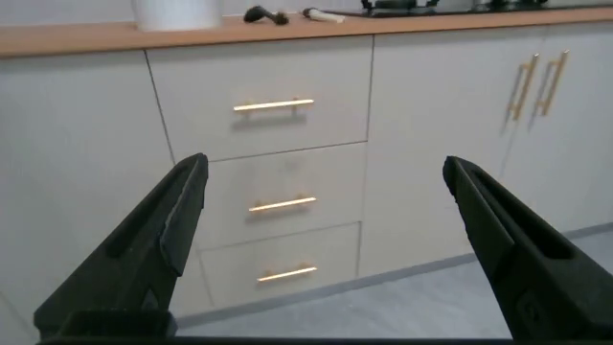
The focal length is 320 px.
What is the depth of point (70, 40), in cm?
45.6
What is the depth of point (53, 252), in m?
0.633
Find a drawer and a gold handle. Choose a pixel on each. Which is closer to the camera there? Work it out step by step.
Drawer: pixel (217, 78), depth ~ 54.4 cm
Gold handle: pixel (558, 63), depth ~ 70.1 cm
Depths: 54.4 < 70.1
Closer: drawer
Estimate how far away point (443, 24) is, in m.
0.581
